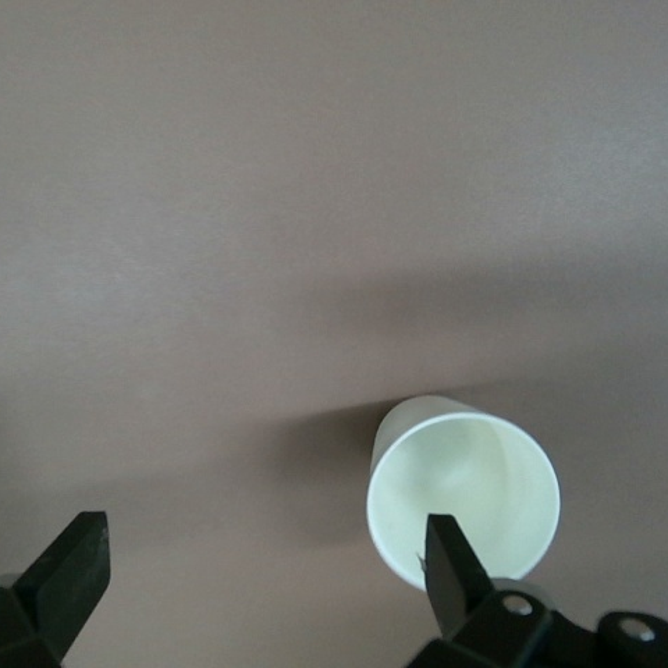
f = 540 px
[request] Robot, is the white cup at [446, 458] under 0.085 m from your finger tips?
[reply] nope
